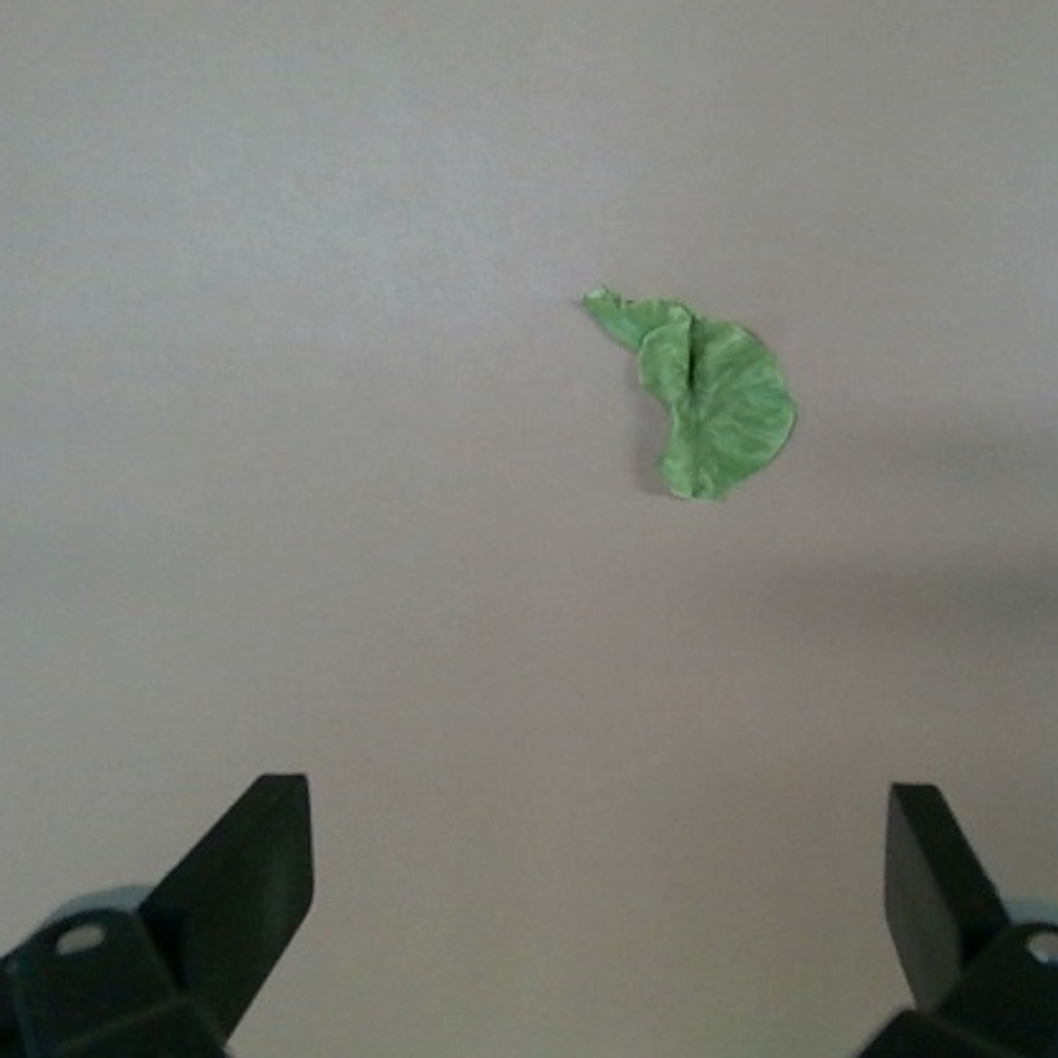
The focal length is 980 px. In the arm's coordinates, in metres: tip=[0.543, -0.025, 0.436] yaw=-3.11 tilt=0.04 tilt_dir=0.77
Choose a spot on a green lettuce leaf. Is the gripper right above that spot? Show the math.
Green lettuce leaf: at (708, 369)
Going straight down, the gripper lands at: (666, 482)
Error right in the image ~ 0.025 m
Error up in the image ~ 0.069 m
Image right, in the arm's axes = (cos(yaw), sin(yaw)) = (cos(-3.11), sin(-3.11)) = (-1.000, -0.032)
Image up, in the arm's axes = (-sin(yaw), cos(yaw)) = (0.032, -1.000)
Move = error right * image right + error up * image up = 0.025 * (-1.000, -0.032) + 0.069 * (0.032, -1.000) = (-0.023, -0.070) m
New position = tip + move = (0.543, -0.025) + (-0.023, -0.070) = (0.520, -0.095) m
Distance to move = sqrt((-0.023)**2 + (-0.070)**2) = 0.074 m
Lined up (within 0.02 m)? 0.074 >= 0.02, so no
